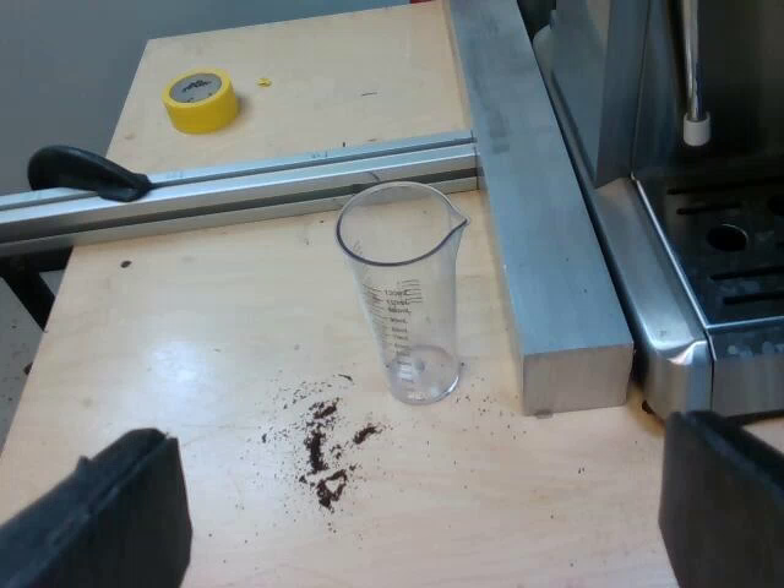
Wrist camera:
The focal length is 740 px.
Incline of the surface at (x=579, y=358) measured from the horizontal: 87°
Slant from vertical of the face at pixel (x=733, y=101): 4°
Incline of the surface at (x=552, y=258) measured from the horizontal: 1°
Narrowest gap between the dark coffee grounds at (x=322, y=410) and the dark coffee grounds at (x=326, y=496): 34 mm
